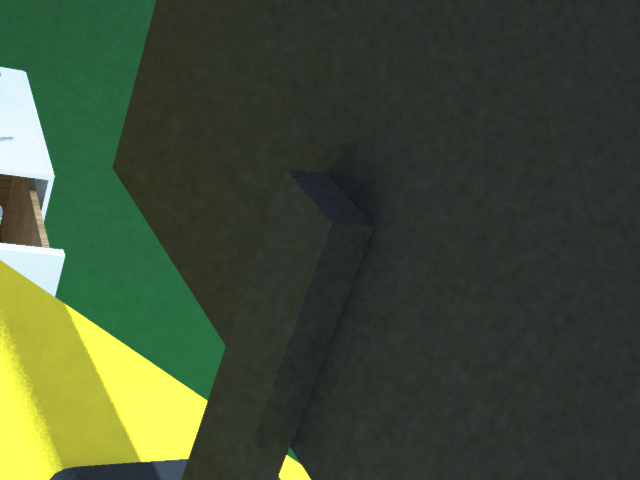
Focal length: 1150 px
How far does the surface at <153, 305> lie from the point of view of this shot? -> Close to 109.2 in.
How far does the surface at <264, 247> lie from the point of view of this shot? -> Close to 24.2 in.
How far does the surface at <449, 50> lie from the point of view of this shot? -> Close to 20.8 in.
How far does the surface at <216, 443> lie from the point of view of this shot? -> Close to 25.7 in.
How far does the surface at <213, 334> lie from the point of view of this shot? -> Close to 108.0 in.
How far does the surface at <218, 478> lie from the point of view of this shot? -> Close to 25.6 in.
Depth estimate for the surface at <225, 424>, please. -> Roughly 25.4 in.
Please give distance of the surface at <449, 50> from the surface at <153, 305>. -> Estimated: 90.7 in.
